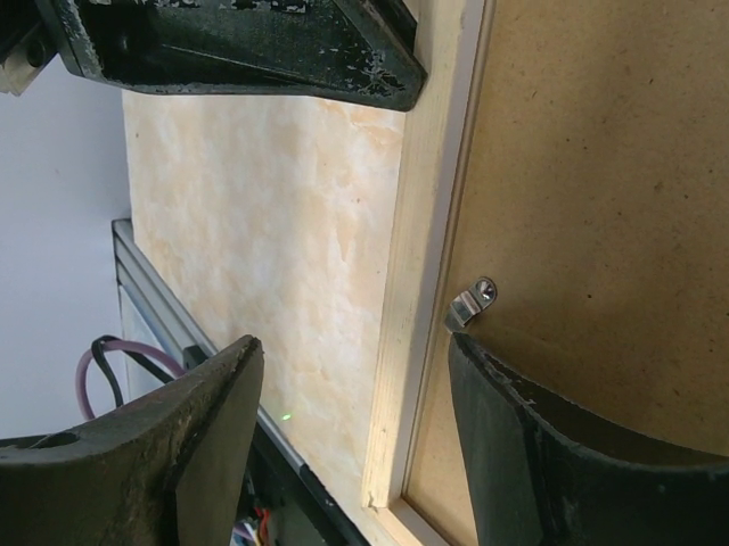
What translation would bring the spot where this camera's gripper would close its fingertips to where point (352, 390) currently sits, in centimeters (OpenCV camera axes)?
(-0.3, 3.2, 7.5)

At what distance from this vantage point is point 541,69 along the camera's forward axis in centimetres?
11.4

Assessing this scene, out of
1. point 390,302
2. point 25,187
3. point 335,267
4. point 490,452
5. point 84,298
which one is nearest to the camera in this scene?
point 490,452

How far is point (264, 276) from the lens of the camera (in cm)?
26.9

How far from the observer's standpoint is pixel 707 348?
3.83 inches

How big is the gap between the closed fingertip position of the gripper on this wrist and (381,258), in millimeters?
50

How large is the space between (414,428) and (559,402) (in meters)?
0.088

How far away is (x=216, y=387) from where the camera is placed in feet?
0.337

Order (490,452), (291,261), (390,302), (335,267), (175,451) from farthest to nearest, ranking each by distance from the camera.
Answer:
(291,261) > (335,267) > (390,302) > (490,452) > (175,451)

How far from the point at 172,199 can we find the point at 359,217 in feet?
0.716

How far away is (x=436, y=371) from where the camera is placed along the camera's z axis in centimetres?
16.2

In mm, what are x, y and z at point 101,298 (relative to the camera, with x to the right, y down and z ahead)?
(-289, 28, 541)

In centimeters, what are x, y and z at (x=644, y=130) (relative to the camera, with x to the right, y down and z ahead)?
(5.7, -2.9, 9.9)

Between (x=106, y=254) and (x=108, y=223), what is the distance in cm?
3.6

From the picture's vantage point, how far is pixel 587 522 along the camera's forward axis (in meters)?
0.060

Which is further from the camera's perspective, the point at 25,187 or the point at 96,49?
the point at 25,187

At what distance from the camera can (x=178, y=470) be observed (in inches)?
3.19

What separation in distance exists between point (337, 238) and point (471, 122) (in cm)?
9.2

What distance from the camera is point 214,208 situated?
0.303 m

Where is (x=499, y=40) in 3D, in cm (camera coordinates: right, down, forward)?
(3.3, -5.7, 12.1)

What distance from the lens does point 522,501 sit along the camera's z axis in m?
0.083

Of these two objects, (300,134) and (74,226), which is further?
(74,226)

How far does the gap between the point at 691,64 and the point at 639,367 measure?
0.208 ft

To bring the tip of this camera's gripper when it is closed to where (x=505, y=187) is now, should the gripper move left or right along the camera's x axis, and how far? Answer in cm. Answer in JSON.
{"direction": "right", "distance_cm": 3.9}

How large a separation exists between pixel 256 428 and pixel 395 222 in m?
0.210

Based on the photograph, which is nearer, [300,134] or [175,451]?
[175,451]

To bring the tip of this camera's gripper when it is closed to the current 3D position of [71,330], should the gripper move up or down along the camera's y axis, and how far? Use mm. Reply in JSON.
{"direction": "down", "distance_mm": 41}
